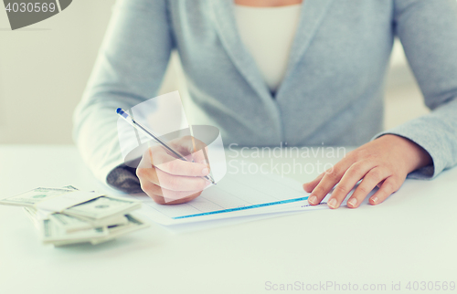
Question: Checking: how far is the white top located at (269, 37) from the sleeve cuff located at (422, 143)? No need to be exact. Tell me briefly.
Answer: ~37 centimetres

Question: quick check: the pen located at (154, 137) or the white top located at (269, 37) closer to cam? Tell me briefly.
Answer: The pen, it seems.

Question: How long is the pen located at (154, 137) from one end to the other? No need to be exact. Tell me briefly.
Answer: 14 centimetres or so.

